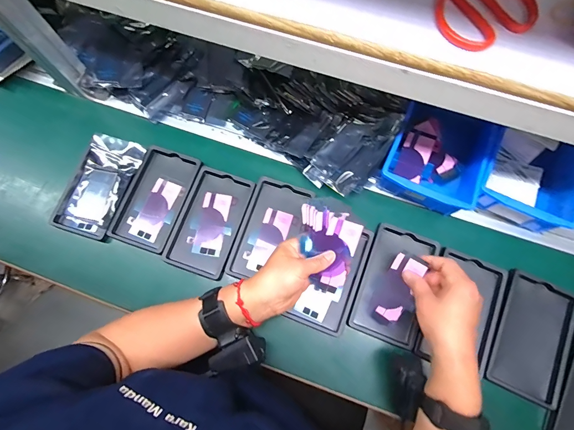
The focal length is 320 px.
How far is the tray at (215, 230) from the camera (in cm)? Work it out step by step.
Opposite edges: (229, 173), (190, 271)
Actual size: about 16.1 cm
Size in the image = sqrt((229 - 190)^2 + (271 - 173)^2) = 105 px
Depth = focal length * actual size / size in the image = 320 * 16.1 / 105 = 49.1 cm
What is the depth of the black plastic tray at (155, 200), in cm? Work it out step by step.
Opposite edges: (176, 152), (134, 245)
Actual size: about 16.0 cm
Size in the image = sqrt((176 - 134)^2 + (245 - 152)^2) = 102 px
Depth = focal length * actual size / size in the image = 320 * 16.0 / 102 = 50.2 cm
